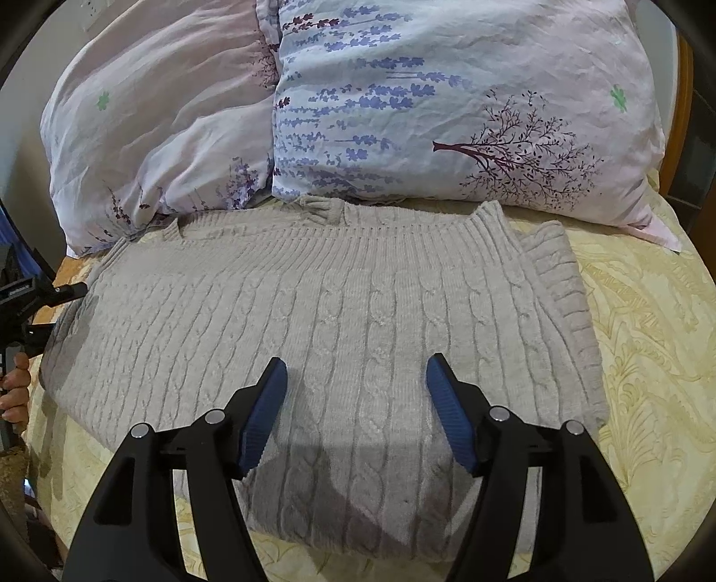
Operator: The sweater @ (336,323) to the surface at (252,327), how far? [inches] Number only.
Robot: 2.0
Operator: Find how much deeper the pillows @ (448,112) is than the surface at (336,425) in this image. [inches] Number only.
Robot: 1.9
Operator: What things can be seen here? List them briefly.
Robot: knitted garment, two pillows, bed with yellow cover, gripper jaws, a hand, part of another black device
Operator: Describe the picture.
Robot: A beige cable-knit garment lies spread on a bed with a yellow patterned cover, in front of two pale printed pillows, with black gripper jaws in the foreground and a hand by another black device at the left edge.
